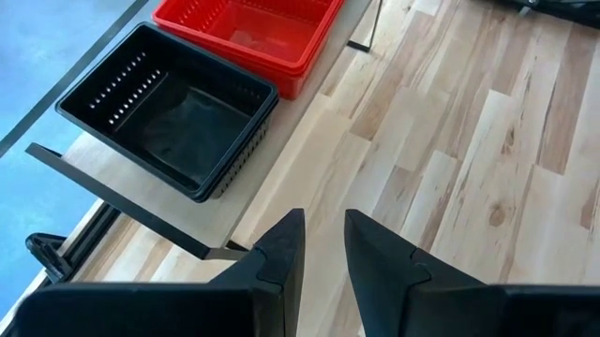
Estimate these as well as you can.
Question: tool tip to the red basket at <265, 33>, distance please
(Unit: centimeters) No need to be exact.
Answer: 30 cm

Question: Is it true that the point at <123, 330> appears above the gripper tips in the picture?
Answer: no

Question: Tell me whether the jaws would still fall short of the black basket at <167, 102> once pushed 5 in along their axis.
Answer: yes

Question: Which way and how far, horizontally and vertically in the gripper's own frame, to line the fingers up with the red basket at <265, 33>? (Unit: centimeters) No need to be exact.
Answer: 5 cm to the left, 9 cm up

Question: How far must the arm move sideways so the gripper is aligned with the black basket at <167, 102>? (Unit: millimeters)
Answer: 148 mm to the left

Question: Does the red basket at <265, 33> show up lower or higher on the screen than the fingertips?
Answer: higher

